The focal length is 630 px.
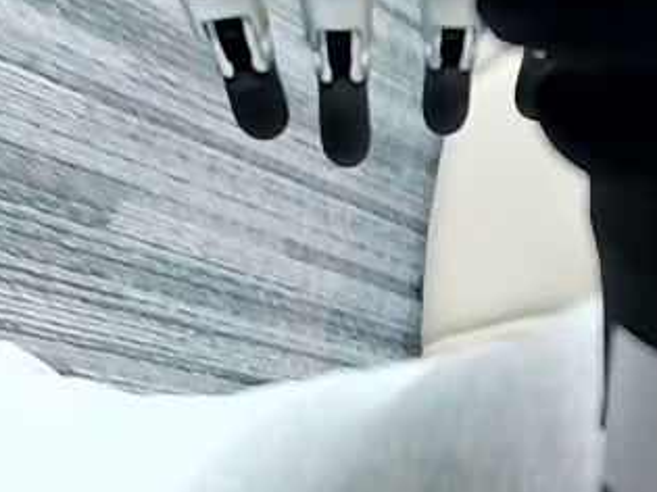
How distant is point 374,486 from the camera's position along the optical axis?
11.8cm

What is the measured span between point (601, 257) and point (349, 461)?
0.076 meters

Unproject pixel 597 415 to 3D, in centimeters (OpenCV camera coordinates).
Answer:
(3.8, 2.4, 8.4)

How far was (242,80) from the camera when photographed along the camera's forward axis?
16.8 cm

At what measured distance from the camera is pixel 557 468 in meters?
0.089

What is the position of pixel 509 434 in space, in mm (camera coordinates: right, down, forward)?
(29, 30, 97)

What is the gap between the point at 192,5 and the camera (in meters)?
0.147

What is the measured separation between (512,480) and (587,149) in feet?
0.194

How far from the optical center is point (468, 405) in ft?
0.337

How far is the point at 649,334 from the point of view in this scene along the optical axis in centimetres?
6.1

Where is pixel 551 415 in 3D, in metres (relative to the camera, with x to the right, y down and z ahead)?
(0.034, 0.026, 0.093)

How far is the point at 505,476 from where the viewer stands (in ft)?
0.313

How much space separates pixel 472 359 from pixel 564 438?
22 mm

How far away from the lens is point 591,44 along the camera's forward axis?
5.3 centimetres

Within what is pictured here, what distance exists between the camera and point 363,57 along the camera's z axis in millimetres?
180
